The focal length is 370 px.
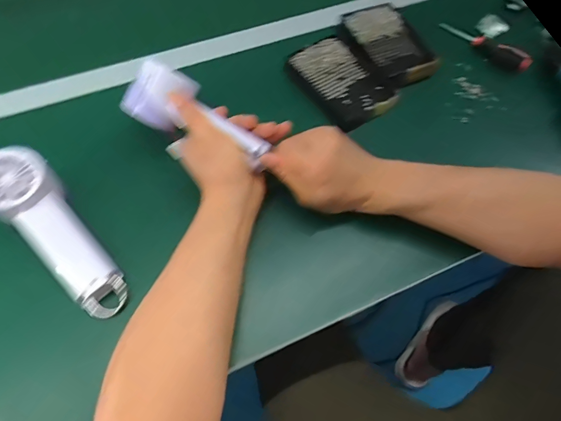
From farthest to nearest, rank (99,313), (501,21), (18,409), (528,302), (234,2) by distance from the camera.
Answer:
(234,2) → (528,302) → (501,21) → (18,409) → (99,313)

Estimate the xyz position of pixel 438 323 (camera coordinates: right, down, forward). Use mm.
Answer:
(399, 287, 948)

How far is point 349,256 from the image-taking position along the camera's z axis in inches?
17.77

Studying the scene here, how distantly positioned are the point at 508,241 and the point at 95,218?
1.631ft

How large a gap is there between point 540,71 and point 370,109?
0.26 meters

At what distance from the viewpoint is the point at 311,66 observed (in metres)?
0.51

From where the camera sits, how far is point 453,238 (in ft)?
1.33

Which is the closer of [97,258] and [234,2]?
[97,258]

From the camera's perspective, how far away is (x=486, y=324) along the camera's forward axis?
0.89m

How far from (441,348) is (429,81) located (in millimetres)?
715

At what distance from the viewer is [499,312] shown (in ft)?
2.85

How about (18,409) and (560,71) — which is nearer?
(18,409)

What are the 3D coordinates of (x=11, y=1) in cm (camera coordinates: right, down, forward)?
(-58.4, -45.3, 81.3)

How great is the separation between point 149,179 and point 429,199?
1.131ft

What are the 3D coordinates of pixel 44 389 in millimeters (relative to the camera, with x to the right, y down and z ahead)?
(-298, 225, 473)

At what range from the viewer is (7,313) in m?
0.47

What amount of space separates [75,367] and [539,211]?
577 millimetres

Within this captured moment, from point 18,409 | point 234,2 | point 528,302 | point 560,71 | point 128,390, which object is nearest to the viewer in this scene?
point 128,390

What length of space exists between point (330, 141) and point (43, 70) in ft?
2.97

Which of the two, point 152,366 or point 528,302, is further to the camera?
point 528,302

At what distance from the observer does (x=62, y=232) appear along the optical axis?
14.92 inches

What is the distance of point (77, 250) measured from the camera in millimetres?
378

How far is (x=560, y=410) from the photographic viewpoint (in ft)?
2.77
